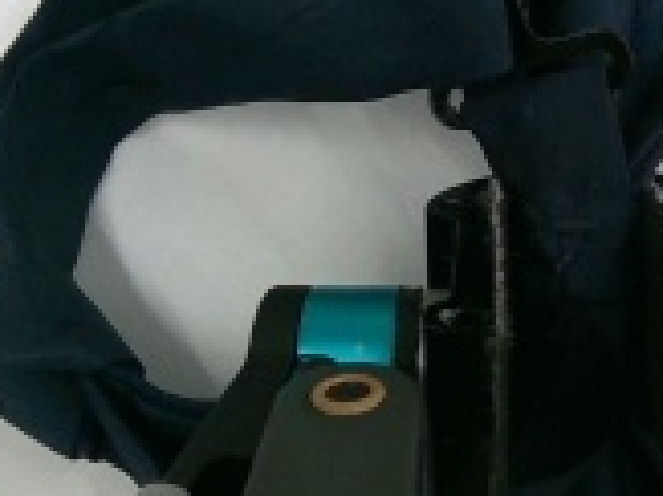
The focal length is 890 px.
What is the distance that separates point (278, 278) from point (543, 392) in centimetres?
4.1

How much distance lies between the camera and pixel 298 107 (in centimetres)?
10.6

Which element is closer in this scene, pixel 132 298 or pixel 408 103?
pixel 408 103

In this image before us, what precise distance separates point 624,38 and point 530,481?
0.051 metres

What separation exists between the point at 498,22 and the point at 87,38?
0.150ft

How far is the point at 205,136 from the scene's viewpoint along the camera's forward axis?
0.114 meters

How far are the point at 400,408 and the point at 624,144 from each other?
0.044 meters

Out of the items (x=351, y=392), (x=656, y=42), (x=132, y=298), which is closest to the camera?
(x=351, y=392)

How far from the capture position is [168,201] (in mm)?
122

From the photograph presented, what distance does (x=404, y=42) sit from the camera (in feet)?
0.318

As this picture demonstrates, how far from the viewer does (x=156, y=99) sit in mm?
108

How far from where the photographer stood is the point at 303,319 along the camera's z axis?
0.286ft

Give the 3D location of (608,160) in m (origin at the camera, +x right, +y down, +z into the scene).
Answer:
(0.031, -0.010, 0.094)

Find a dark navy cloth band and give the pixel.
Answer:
(229, 38)

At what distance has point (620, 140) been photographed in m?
0.094

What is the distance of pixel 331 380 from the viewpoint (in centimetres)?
7.4

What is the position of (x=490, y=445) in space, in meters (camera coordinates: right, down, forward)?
(0.015, 0.018, 0.082)
